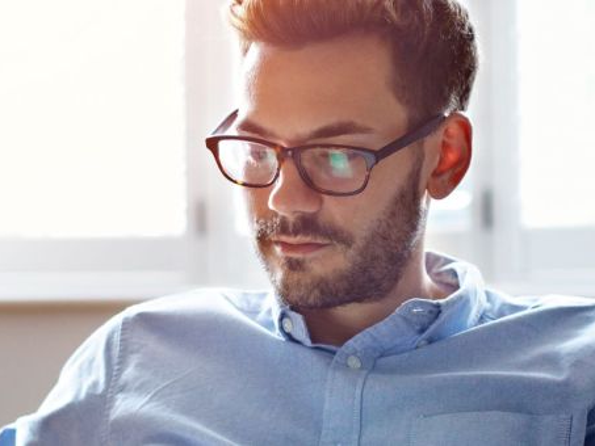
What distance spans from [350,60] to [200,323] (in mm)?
324

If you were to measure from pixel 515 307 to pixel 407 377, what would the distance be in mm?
178

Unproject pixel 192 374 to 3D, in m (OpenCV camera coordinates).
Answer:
(-0.11, 0.16, 1.40)

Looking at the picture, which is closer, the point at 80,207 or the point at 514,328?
the point at 514,328

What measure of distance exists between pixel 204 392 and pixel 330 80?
1.11 ft

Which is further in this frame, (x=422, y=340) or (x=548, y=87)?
(x=548, y=87)

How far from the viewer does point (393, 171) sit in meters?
1.34

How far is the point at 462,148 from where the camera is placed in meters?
1.43

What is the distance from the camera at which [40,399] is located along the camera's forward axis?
231 centimetres

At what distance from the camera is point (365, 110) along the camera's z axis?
1.33 meters

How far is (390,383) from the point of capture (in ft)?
4.38

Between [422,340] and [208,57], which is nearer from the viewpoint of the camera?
[422,340]

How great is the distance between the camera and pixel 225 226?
7.99 ft

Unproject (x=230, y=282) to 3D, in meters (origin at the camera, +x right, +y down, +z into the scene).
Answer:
(-0.12, 0.11, 2.43)

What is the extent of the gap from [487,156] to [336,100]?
3.58ft

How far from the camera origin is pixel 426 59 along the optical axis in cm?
138

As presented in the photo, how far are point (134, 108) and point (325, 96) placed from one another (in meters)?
1.20

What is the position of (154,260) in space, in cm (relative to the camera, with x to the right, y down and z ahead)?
(-26, 7, 247)

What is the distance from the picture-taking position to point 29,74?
8.18 feet

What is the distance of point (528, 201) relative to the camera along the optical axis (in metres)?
2.36

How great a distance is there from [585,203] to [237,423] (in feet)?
3.83
